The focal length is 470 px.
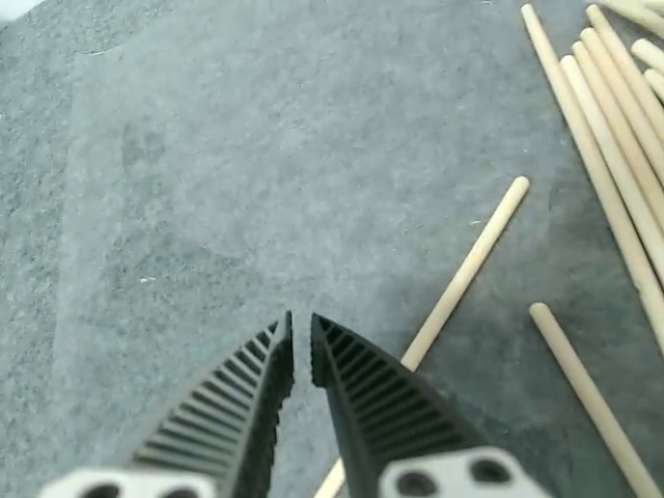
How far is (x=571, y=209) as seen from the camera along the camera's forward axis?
0.538 ft

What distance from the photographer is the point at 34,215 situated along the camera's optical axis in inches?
11.13

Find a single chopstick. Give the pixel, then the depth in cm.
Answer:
(469, 267), 16.9 cm

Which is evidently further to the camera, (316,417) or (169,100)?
(169,100)

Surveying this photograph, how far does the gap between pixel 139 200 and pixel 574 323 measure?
0.694 ft

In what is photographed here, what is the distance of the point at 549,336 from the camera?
0.495ft

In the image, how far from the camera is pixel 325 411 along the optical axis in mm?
170

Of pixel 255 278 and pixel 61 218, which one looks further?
pixel 61 218

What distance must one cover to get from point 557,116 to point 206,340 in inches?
6.58

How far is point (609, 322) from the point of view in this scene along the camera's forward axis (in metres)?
0.147

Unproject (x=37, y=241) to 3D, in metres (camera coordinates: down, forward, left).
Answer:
(-0.005, 0.272, 0.169)

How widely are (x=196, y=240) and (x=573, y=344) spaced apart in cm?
16.4

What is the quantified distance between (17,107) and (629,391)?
39.9 cm

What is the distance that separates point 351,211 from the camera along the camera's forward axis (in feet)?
0.648

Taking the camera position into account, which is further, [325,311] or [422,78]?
[422,78]

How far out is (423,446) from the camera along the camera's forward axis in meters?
0.082

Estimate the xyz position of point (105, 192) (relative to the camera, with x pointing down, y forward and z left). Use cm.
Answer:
(-3.2, 26.4, 12.6)

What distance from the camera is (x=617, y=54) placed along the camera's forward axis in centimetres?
17.7
